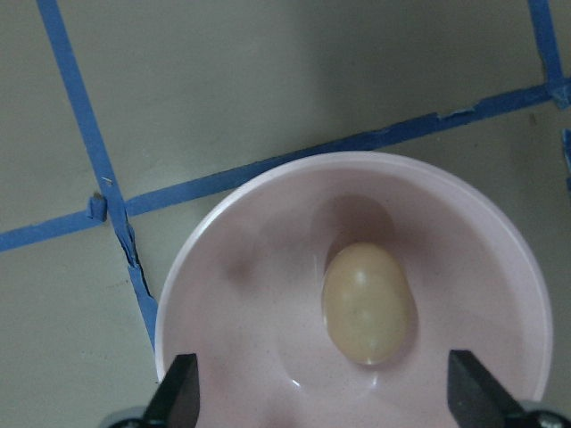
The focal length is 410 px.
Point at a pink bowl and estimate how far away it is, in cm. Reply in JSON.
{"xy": [251, 293], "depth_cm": 20.7}
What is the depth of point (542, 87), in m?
0.206
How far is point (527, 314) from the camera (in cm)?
16.1
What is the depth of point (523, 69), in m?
0.205
